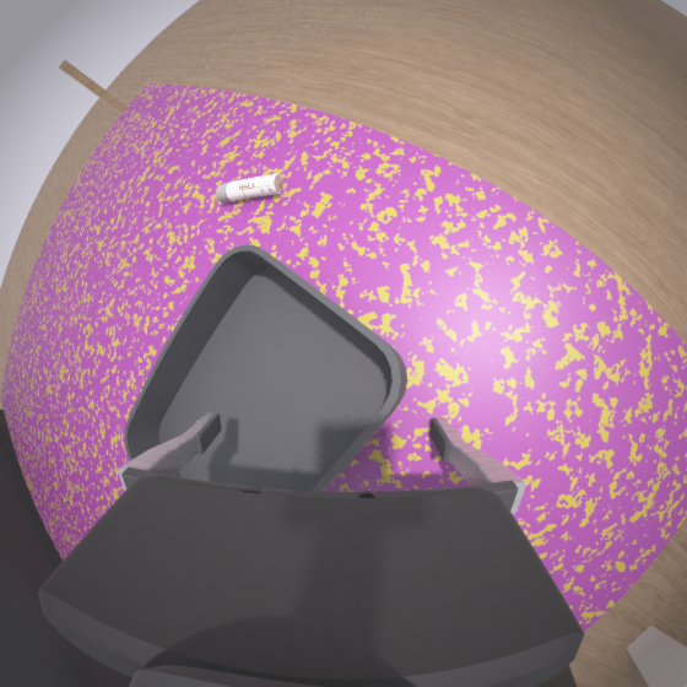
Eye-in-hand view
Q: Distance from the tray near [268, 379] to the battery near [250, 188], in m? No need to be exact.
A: About 0.13 meters
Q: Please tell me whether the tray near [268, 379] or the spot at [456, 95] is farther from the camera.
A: The spot at [456, 95]
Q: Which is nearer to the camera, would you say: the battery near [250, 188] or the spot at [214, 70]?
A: The battery near [250, 188]
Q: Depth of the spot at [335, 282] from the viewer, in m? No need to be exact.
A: About 0.18 meters
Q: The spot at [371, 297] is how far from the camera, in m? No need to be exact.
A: About 0.17 meters
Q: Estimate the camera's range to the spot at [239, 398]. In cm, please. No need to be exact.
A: About 19 centimeters
